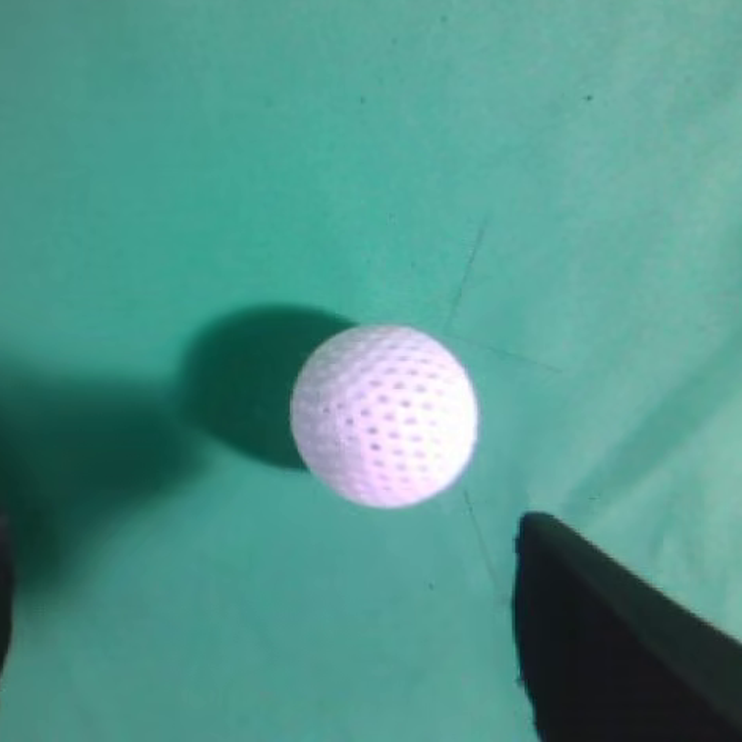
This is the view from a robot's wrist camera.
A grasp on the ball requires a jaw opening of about 3.8 cm.
